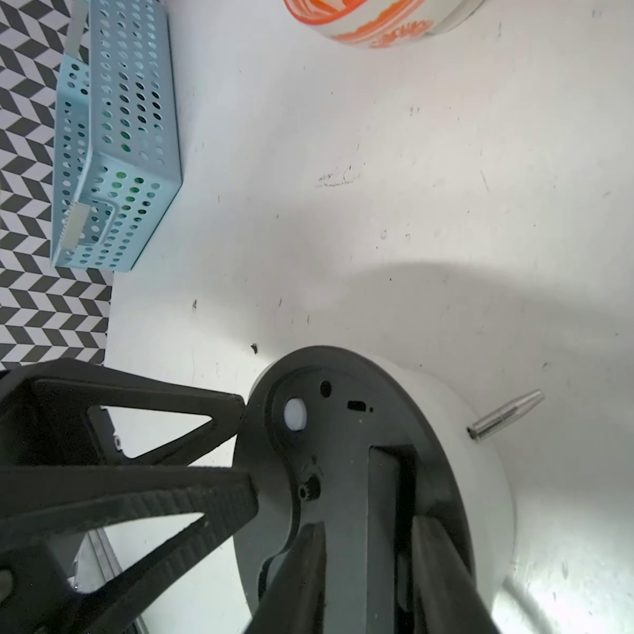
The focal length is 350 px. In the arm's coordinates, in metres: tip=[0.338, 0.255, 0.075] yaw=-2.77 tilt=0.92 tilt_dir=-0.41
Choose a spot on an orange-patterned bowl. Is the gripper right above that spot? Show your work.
Orange-patterned bowl: pixel (357, 22)
Spot straight below the gripper: (370, 532)
Error right in the picture ≈ -0.014 m
Error up in the picture ≈ 0.164 m
Picture right, in the arm's axes = (cos(yaw), sin(yaw)) = (cos(-2.77), sin(-2.77)) = (-0.932, -0.363)
Picture up, in the arm's axes = (-sin(yaw), cos(yaw)) = (0.363, -0.932)
Move = error right · picture right + error up · picture up = -0.014 · (-0.932, -0.363) + 0.164 · (0.363, -0.932) = (0.073, -0.148) m
New position = tip + move = (0.338, 0.255) + (0.073, -0.148) = (0.411, 0.107) m
Distance to move = √(0.073² + (-0.148)²) = 0.165 m
Lined up (within 0.02 m)? 0.165 ≥ 0.02, so no
